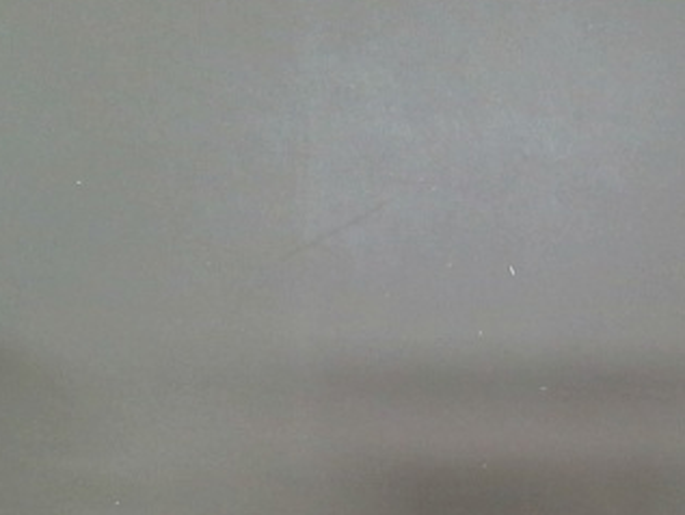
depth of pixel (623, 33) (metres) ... 0.52
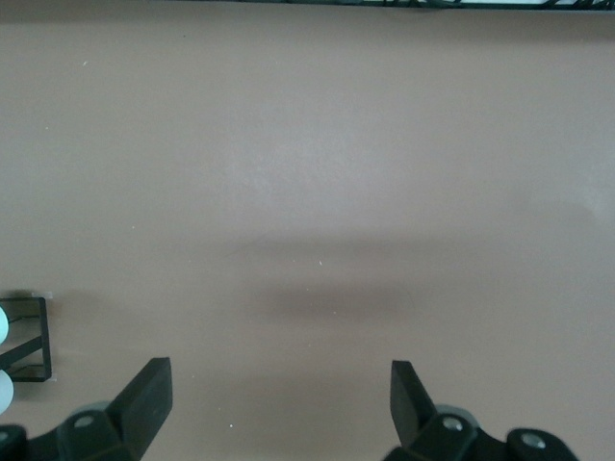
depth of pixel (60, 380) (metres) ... 0.59
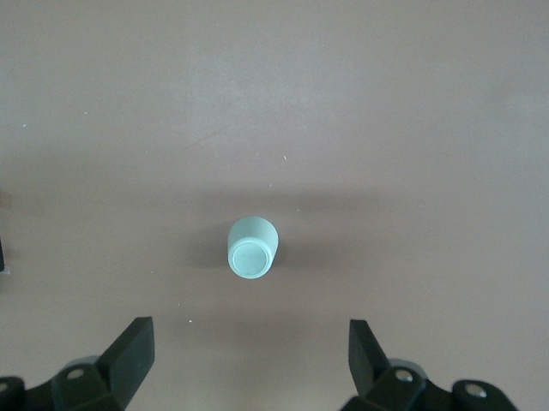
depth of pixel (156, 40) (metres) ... 0.45
